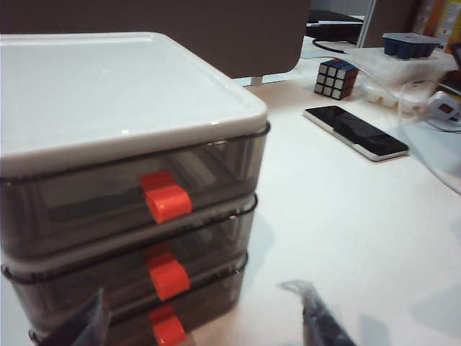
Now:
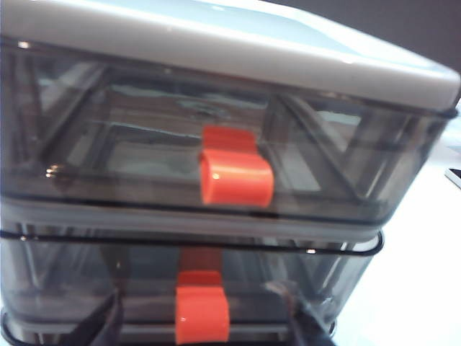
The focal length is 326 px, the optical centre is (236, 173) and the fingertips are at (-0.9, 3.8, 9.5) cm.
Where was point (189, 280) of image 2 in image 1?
[155, 263]
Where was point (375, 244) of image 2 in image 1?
[254, 202]
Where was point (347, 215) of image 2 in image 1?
[234, 194]
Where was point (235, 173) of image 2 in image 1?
[169, 200]
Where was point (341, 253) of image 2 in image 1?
[238, 214]
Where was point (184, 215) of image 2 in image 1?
[145, 227]
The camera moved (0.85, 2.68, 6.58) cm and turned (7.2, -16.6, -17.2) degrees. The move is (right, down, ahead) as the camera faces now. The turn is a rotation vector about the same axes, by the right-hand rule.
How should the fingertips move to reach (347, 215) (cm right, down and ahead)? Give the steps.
Same point in image 1: (234, 194)
Lens distortion: small
Corrected for the turn = (234, 194) rotated by (-7.2, 16.6, 17.2) degrees = (317, 250)
Parallax in y = 250 - 215 = 35 px
Pixels from centre = 250 - 173 = 77 px
Depth = (focal length * move down - pixels from centre * move ahead) / parallax = (326 * 2.68 - 77 * 6.58) / 35 = (873.68 - 506.66) / 35 = 367.02 / 35 = 10.5 cm
Right of the camera = (x - centre x) * depth / focal length = (347 - 236) * 10.5 / 326 = 3.6 cm
Down from the camera = (y - centre y) * depth / focal length = (215 - 173) * 10.5 / 326 = 1.4 cm
Offset = (right, down, depth) - fingertips = (3.6, 1.4, 10.5) - (-0.9, 3.8, 9.5) = (4.5, -2.4, 1.0) cm
Between the fingers? no
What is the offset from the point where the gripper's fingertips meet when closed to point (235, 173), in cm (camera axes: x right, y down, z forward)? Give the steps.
Same point in image 1: (169, 200)
Lens distortion: small
Corrected for the turn = (169, 200) rotated by (-7.2, 16.6, 17.2) degrees = (252, 234)
Parallax in y = 234 - 173 = 61 px
Pixels from centre = 234 - 173 = 61 px
Depth = (focal length * move down - pixels from centre * move ahead) / parallax = (326 * 2.68 - 61 * 6.58) / 61 = (873.68 - 401.38) / 61 = 472.3 / 61 = 7.7 cm
Right of the camera = (x - centre x) * depth / focal length = (235 - 236) * 7.7 / 326 = 0.0 cm
Down from the camera = (y - centre y) * depth / focal length = (173 - 173) * 7.7 / 326 = 0.0 cm
Offset = (right, down, depth) - fingertips = (0.0, 0.0, 7.7) - (-0.9, 3.8, 9.5) = (0.9, -3.8, -1.8) cm
Between the fingers? no
